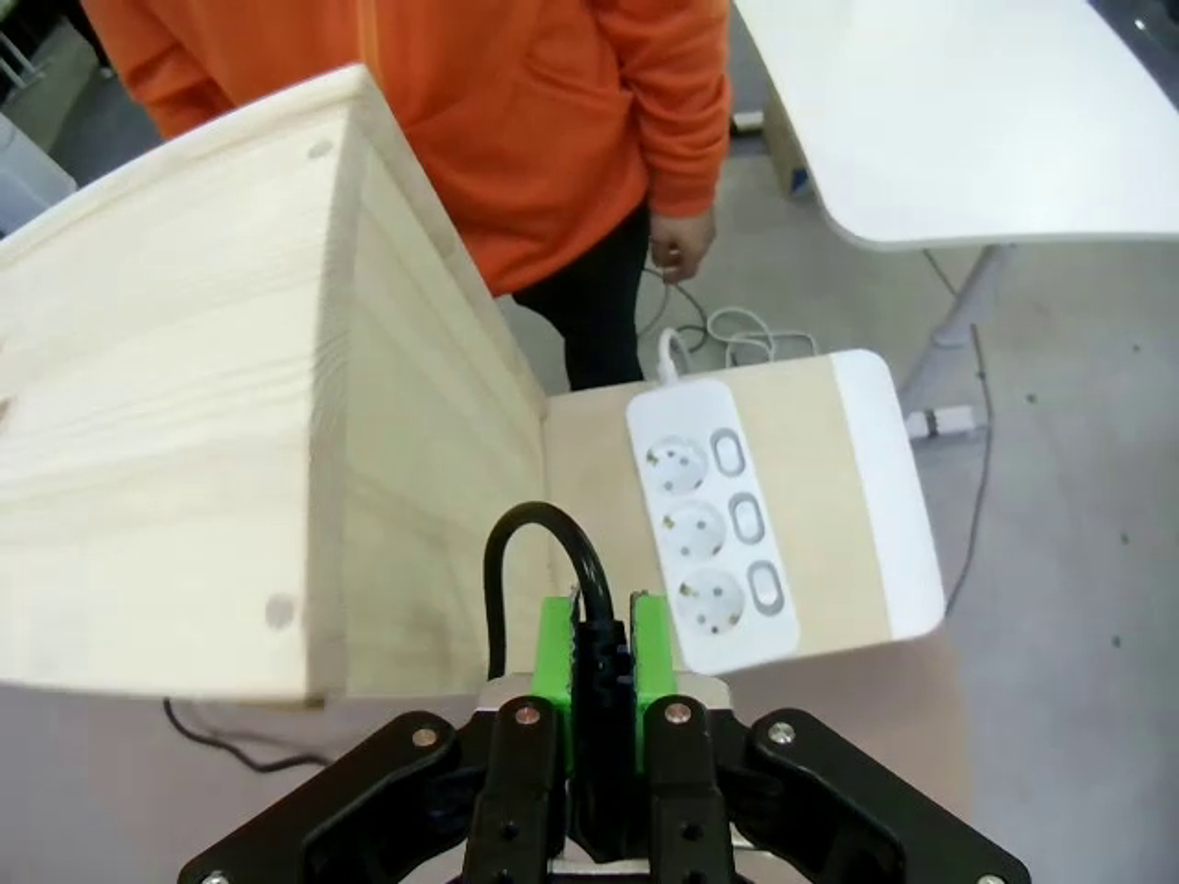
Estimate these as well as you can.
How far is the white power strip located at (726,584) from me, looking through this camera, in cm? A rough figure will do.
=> Looks like 37 cm.
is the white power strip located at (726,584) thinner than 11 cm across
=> yes
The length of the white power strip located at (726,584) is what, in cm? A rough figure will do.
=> 18 cm end to end.
